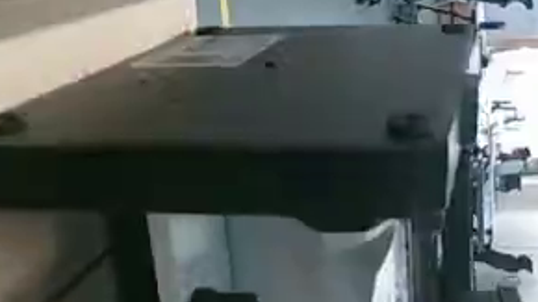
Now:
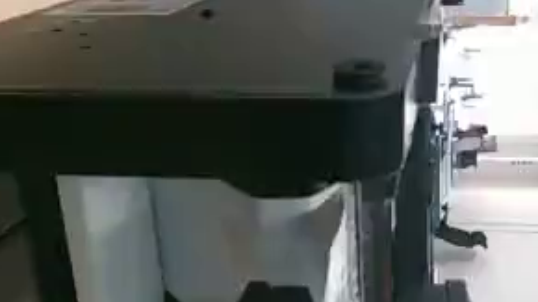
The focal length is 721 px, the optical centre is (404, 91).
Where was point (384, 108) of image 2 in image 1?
[430, 156]
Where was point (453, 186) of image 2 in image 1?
[497, 210]
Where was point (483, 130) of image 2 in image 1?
[526, 153]
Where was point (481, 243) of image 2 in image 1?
[526, 267]
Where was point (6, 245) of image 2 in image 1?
[94, 272]
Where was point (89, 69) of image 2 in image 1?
[176, 121]
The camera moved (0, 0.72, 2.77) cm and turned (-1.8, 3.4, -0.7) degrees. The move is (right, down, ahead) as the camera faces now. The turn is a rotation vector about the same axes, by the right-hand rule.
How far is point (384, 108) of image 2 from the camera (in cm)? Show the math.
Same point in image 1: (430, 156)
Lens distortion: small
Corrected for the turn = (430, 156) rotated by (1.8, -3.4, 0.7) degrees = (387, 133)
Shift in y = 133 - 108 = 25 px
Pixels from centre = 133 - 91 = 42 px
Depth = (focal length * move down - pixels from centre * move ahead) / shift = (721 * 0.72 - 42 * 2.77) / 25 = (519.12 - 116.34) / 25 = 402.78 / 25 = 16.1 cm
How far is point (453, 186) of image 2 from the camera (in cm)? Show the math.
Same point in image 1: (497, 210)
Lens distortion: small
Corrected for the turn = (497, 210) rotated by (1.8, -3.4, 0.7) degrees = (452, 187)
Shift in x = 452 - 453 = -1 px, too small to triangulate
Estimated depth ~ 722.7 cm
